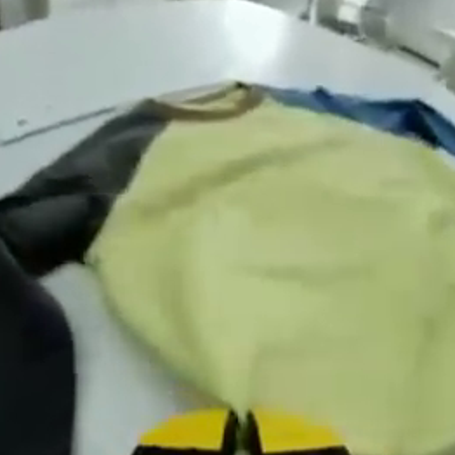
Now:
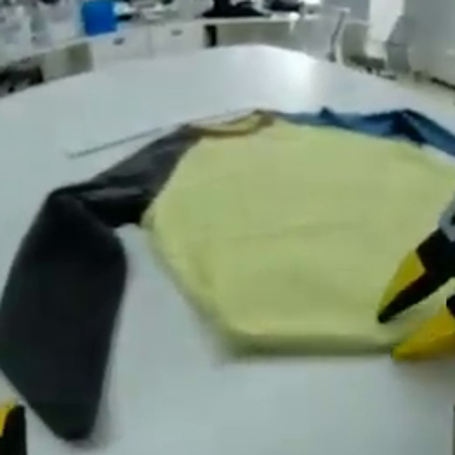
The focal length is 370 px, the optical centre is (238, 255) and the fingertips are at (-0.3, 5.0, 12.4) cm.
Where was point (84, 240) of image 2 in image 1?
[4, 301]
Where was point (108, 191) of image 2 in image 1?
[45, 206]
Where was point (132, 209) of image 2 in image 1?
[78, 235]
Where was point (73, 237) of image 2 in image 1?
out of view
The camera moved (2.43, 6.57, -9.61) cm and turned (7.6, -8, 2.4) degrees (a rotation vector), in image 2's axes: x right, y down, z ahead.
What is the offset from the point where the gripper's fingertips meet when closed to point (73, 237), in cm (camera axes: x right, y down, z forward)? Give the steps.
Same point in image 1: out of view, so can't triangulate
Depth ≈ 27.6 cm
Right of the camera ≈ -13.2 cm
Down from the camera ≈ -1.5 cm
Offset = (right, down, depth) - fingertips = (-13.2, -1.5, 27.6) - (-0.3, 5.0, 12.4) = (-12.9, -6.5, 15.2) cm
Would closing now pinch that exact spot? no
